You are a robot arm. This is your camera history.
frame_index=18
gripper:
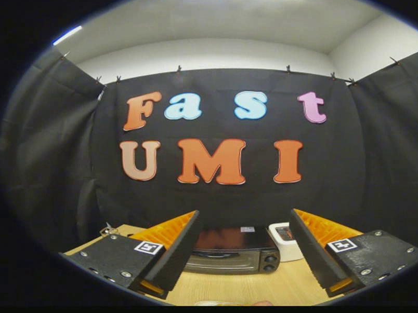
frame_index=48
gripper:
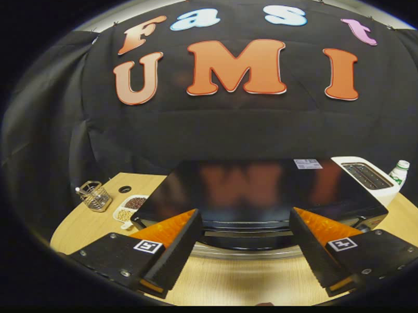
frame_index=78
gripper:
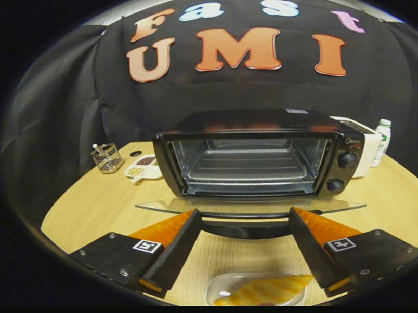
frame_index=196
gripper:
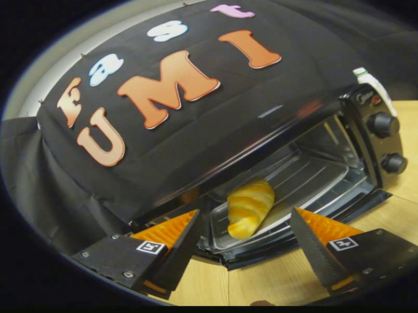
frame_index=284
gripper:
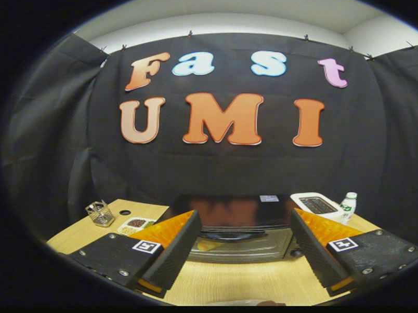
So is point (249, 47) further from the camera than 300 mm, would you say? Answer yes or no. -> Yes
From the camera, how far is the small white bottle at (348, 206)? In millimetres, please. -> Somewhere near 391 mm.
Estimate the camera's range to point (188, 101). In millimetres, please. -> Depth: 843 mm.
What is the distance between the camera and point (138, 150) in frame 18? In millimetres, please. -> It's roughly 1053 mm from the lens.
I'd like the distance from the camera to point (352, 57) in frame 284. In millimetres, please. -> The depth is 627 mm.
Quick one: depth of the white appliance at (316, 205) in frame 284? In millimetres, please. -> That's 472 mm.
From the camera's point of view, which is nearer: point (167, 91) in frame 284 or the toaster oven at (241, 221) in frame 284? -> That's the toaster oven at (241, 221) in frame 284.
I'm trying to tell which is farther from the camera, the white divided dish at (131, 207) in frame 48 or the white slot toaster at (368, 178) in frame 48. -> The white divided dish sits farther back.
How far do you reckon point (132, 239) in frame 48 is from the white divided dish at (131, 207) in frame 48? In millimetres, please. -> Just about 464 mm.
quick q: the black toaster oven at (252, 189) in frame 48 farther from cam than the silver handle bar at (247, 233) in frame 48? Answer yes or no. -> Yes
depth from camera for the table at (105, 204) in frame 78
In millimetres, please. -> It's 373 mm away.
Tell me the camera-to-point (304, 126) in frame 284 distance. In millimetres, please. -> Maybe 752 mm.
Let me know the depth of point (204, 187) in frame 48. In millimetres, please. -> Point (204, 187) in frame 48 sits about 274 mm away.
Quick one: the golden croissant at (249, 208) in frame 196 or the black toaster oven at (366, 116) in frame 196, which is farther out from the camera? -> The golden croissant sits farther back.
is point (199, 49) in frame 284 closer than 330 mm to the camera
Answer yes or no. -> No
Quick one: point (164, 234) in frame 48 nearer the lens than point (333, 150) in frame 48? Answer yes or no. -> Yes
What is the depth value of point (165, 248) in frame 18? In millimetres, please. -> Depth: 88 mm.
